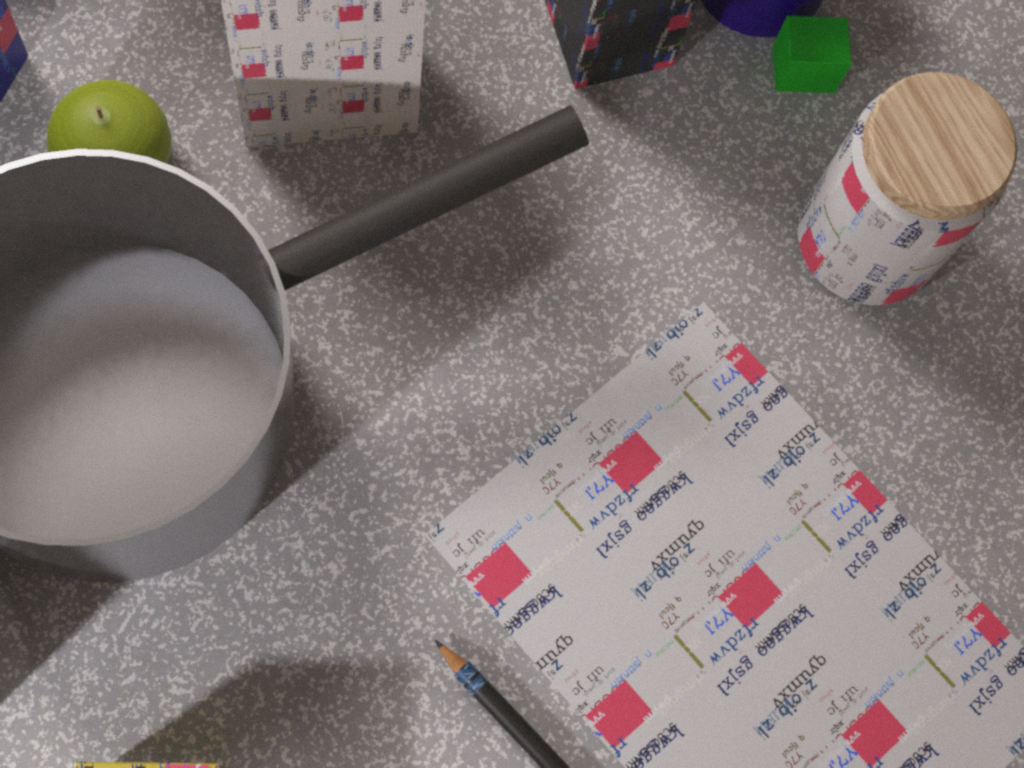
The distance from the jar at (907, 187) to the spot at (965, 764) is 12.2in.
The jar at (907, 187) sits 32.4in from the camera.
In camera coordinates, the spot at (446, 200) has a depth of 32.0in.
